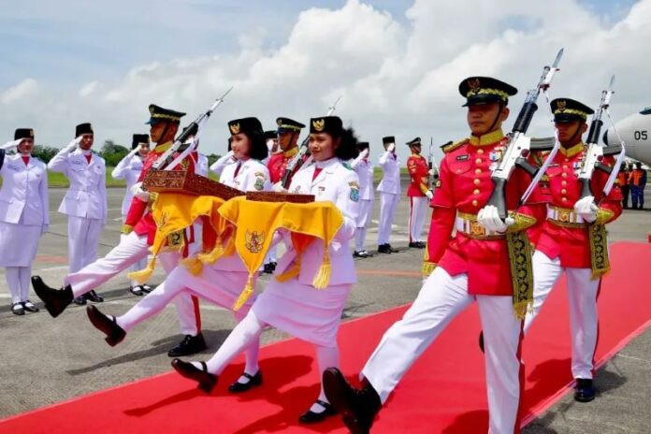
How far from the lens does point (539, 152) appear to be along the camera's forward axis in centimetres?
384

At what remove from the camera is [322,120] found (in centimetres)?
430

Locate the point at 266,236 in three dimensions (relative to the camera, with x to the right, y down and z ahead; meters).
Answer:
(-0.35, 0.11, 3.93)

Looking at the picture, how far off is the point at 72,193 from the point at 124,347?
289 centimetres

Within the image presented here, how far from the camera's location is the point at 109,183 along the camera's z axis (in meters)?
44.9

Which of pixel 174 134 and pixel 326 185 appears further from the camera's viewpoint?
pixel 174 134

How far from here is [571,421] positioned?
407 centimetres

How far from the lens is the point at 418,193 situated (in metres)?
13.1

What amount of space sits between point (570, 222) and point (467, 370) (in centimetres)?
132

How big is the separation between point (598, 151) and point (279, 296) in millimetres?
2452

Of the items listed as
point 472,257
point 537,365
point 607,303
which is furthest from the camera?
point 607,303

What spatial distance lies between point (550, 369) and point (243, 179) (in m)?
2.74

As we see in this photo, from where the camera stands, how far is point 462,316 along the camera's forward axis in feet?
21.7

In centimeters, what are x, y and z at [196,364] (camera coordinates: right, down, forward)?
(-74, 85, 388)

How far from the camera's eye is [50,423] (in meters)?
3.91

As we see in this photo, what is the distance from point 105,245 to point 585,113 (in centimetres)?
1071

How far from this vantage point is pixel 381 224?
41.2 ft

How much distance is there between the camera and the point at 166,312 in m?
7.01

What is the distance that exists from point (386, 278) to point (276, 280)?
554 cm

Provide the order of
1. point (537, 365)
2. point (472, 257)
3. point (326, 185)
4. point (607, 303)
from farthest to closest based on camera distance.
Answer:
point (607, 303) > point (537, 365) > point (326, 185) > point (472, 257)

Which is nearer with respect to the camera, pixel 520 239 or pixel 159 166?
pixel 520 239

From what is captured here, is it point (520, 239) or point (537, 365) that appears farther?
point (537, 365)

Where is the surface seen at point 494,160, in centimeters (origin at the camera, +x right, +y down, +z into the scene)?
(87, -29, 346)
